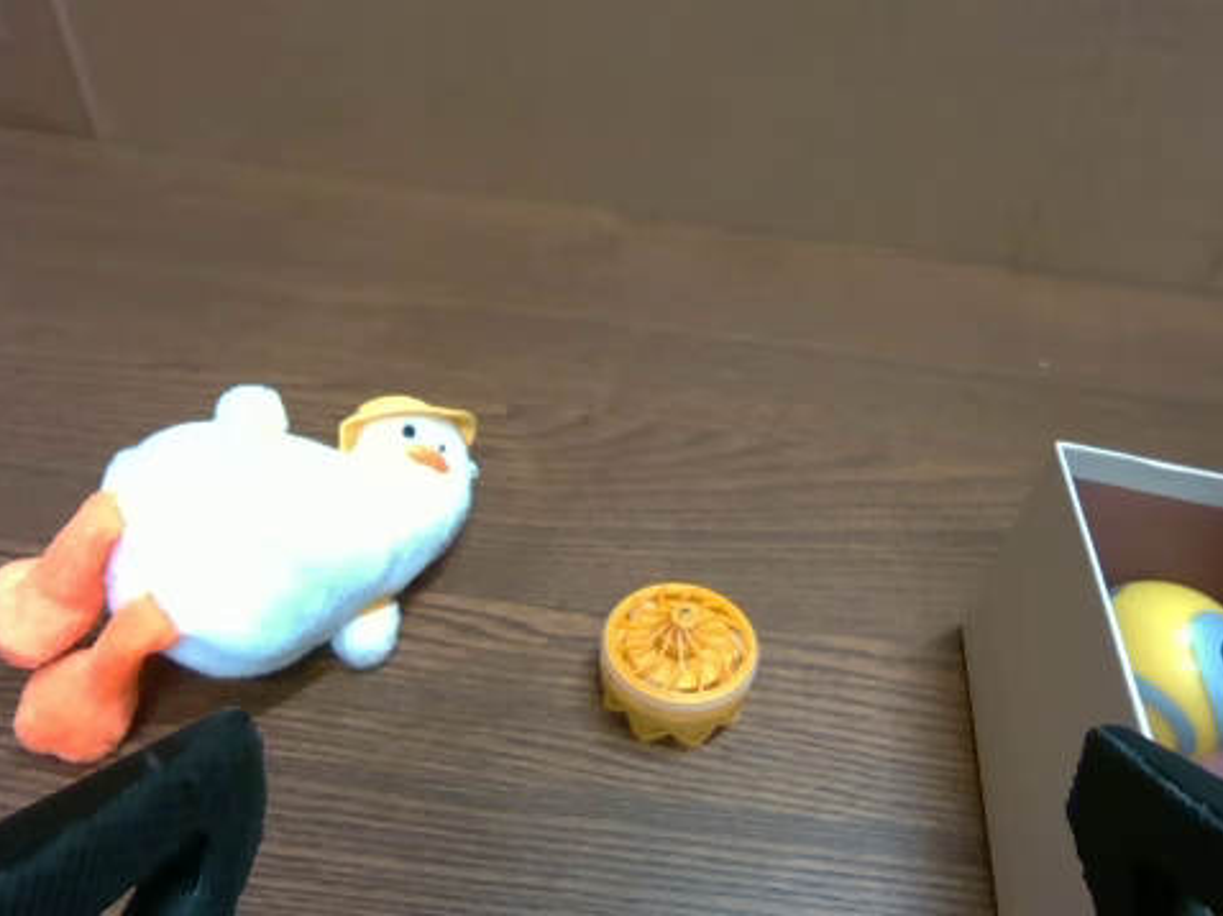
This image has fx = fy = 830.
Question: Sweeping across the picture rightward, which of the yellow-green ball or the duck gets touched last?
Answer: the yellow-green ball

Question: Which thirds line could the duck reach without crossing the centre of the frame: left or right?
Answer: left

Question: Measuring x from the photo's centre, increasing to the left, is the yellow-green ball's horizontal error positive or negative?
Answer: negative

